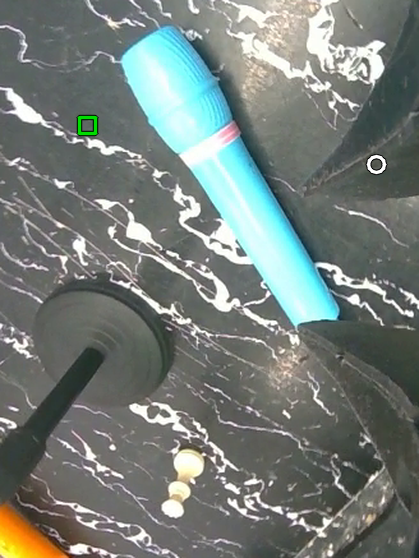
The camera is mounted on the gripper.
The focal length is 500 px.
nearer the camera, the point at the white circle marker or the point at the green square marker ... the point at the white circle marker
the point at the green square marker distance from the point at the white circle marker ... 274 mm
